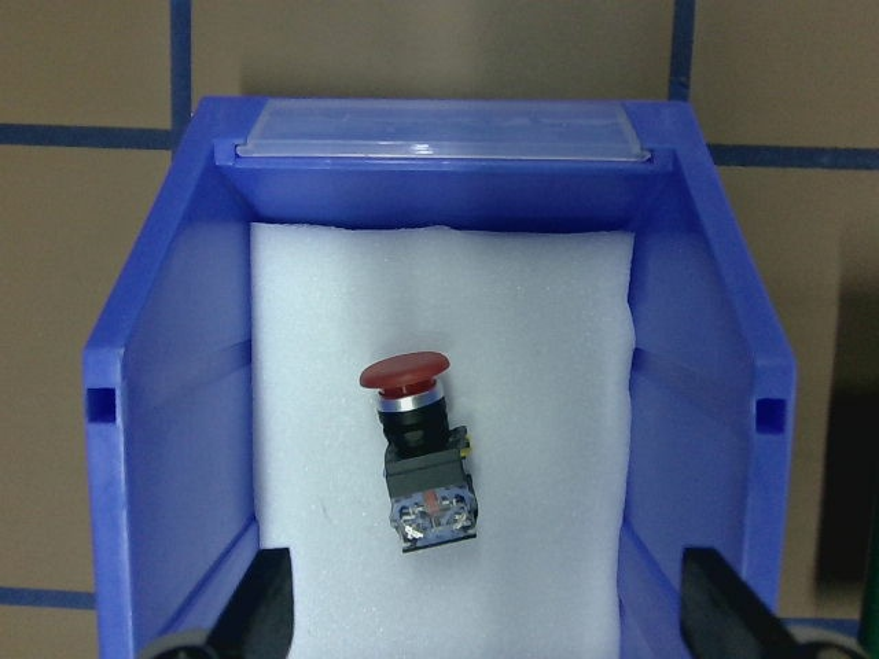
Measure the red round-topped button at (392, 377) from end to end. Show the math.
Real size: about 3.7 cm
Edges: (362, 384), (448, 365)
Size in pixels = sqrt((448 - 362)^2 + (384 - 365)^2) = 88 px
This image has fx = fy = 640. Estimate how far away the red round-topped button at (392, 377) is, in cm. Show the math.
Distance from the camera = focal length * real size / size in pixels = 640 * 3.7 / 88 = 26.9 cm
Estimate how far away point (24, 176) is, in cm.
29.9
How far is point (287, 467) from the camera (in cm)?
28.7
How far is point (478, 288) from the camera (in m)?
0.28
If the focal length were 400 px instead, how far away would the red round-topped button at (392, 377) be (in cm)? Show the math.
Distance from the camera = focal length * real size / size in pixels = 400 * 3.7 / 88 = 16.8 cm
